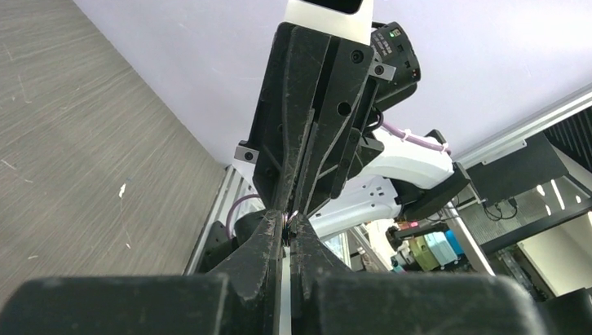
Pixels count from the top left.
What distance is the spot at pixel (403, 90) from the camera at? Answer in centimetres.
about 31.7 centimetres
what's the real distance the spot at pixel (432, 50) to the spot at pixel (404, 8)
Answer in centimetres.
about 9.9 centimetres
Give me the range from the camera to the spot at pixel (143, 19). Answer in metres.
about 0.689 metres
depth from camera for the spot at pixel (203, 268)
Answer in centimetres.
about 57.0 centimetres
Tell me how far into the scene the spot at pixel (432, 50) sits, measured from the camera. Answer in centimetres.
about 69.8 centimetres
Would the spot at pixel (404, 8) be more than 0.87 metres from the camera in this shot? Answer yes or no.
no
